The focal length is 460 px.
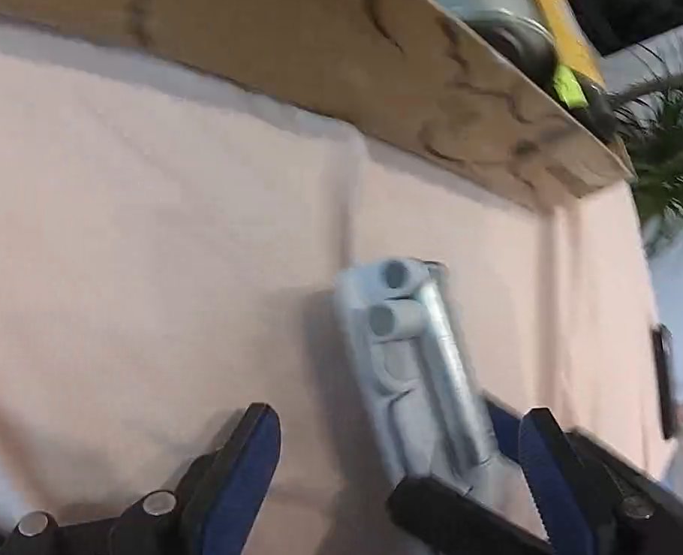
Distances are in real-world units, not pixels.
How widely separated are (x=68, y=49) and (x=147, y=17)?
28 mm

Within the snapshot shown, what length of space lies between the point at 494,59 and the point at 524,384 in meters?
0.181

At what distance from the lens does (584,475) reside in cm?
7.9

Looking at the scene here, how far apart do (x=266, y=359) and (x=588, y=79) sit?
19.6cm

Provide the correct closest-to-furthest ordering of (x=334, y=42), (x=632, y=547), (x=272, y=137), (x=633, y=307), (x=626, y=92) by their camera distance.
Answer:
(x=632, y=547)
(x=334, y=42)
(x=272, y=137)
(x=633, y=307)
(x=626, y=92)

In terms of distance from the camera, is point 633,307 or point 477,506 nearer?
point 477,506

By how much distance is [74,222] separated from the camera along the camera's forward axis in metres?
0.111

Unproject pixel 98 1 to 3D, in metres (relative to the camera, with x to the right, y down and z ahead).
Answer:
(-0.070, -0.076, 0.100)

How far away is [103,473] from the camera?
0.097m

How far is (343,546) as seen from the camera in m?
0.141

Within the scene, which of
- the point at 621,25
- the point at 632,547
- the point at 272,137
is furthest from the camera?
the point at 621,25

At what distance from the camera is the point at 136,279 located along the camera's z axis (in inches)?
4.70

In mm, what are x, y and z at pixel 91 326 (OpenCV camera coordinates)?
(-65, 12, 107)

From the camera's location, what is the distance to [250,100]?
0.159m

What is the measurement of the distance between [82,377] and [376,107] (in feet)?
0.458

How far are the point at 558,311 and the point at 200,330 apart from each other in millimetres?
251

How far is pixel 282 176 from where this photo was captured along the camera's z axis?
166 millimetres

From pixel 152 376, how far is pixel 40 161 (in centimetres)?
6.7

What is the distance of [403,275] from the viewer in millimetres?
141

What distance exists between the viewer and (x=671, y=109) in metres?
1.025

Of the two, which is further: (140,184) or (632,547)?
(140,184)

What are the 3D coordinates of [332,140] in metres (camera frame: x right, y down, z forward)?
(-0.004, -0.056, 0.184)

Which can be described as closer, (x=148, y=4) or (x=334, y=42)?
(x=148, y=4)
